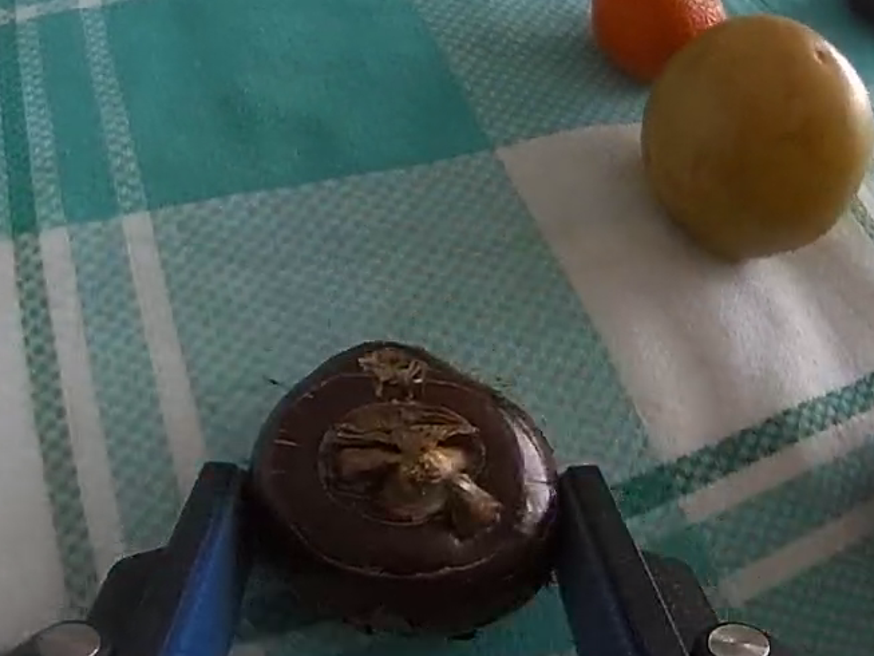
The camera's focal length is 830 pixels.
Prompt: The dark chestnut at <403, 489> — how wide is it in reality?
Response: roughly 41 mm

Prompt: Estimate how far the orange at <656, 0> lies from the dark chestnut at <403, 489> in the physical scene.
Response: roughly 130 mm

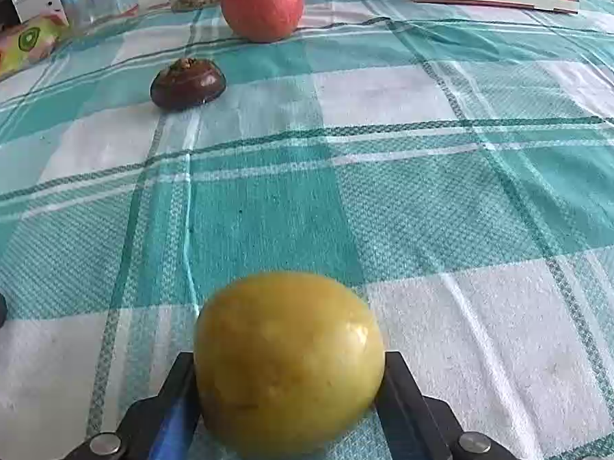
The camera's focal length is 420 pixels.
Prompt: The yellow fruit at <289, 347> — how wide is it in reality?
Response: roughly 46 mm

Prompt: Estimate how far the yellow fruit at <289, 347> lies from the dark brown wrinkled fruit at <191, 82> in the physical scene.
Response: roughly 201 mm

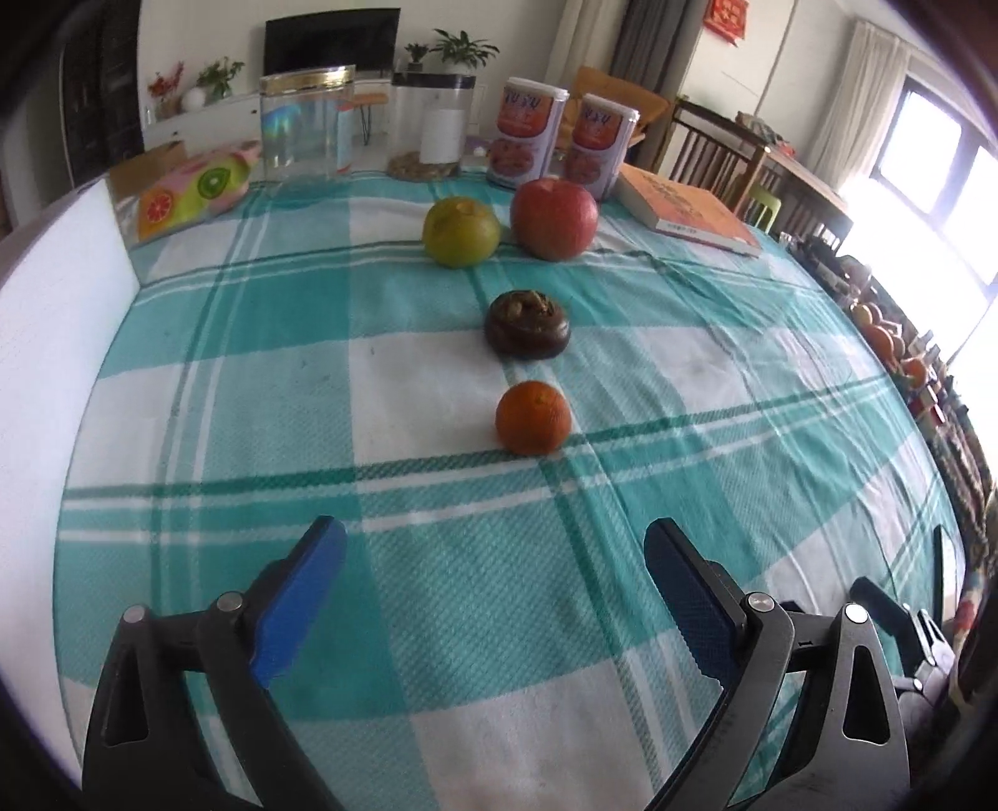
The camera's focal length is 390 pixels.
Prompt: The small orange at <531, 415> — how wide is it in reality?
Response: roughly 32 mm

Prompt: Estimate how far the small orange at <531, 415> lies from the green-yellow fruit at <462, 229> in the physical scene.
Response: roughly 133 mm

